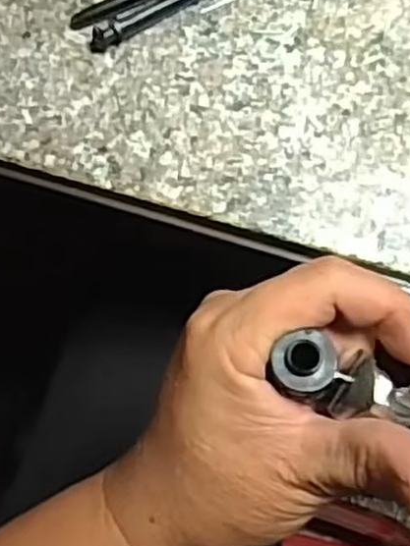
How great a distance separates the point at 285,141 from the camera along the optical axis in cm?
31.0

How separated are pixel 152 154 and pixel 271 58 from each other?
0.068m

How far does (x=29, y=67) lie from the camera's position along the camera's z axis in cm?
32.1

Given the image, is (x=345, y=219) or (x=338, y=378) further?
(x=345, y=219)

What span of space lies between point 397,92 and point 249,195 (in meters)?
0.079

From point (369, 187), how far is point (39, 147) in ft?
0.450

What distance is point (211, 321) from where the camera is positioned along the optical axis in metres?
0.221

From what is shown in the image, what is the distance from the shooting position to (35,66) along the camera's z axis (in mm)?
321

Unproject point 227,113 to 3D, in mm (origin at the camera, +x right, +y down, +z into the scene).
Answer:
(10, -68, 313)

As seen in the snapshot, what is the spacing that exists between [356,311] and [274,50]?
0.494 feet

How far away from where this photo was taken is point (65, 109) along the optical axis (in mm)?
315

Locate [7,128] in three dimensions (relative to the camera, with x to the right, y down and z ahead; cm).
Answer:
(-8.4, -6.2, 31.3)

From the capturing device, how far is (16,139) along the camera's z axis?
12.28 inches

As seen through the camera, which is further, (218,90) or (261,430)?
(218,90)

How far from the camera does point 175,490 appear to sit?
22.7cm

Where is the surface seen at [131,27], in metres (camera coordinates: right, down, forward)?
(-0.032, -0.107, 0.318)

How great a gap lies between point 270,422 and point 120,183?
0.131m

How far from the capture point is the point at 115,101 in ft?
1.036

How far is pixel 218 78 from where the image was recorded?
318 millimetres

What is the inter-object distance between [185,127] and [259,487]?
6.12 inches
